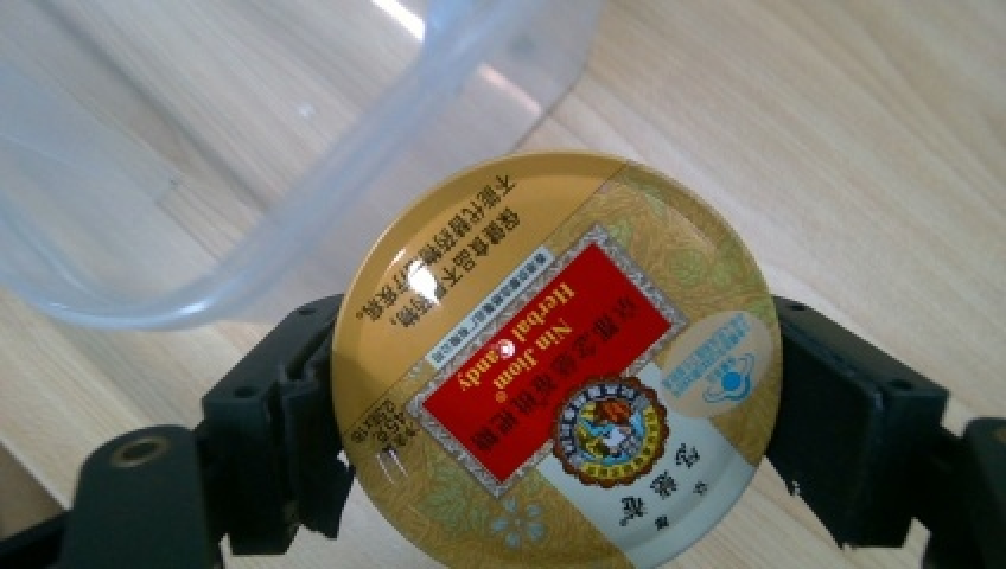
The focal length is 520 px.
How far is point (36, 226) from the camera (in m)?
0.204
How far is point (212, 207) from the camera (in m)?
0.205
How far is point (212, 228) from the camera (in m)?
0.203
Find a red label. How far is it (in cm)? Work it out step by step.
Location: (589, 323)
Opposite edges: (463, 441), (633, 283)
Span in the image = √((633 − 463)² + (441 − 283)²) = 232 px
True span ≈ 3.2 cm
Depth = focal length × true span ÷ span in the image = 520 × 3.2 ÷ 232 = 7.2 cm
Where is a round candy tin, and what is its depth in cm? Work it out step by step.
Location: (556, 356)
Opposite edges: (333, 359), (779, 359)
Span in the image = 779 − 333 = 446 px
True span ≈ 6.4 cm
Depth = focal length × true span ÷ span in the image = 520 × 6.4 ÷ 446 = 7.5 cm
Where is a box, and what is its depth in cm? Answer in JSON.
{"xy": [228, 131], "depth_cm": 21.0}
